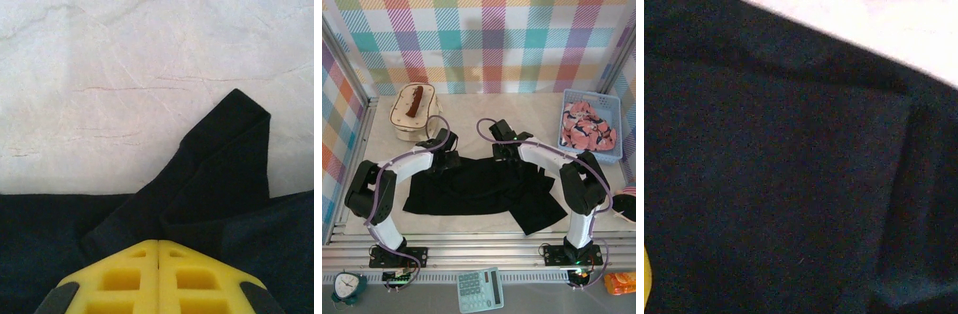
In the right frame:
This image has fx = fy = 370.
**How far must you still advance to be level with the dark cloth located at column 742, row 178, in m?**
0.035 metres

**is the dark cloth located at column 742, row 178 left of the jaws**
yes

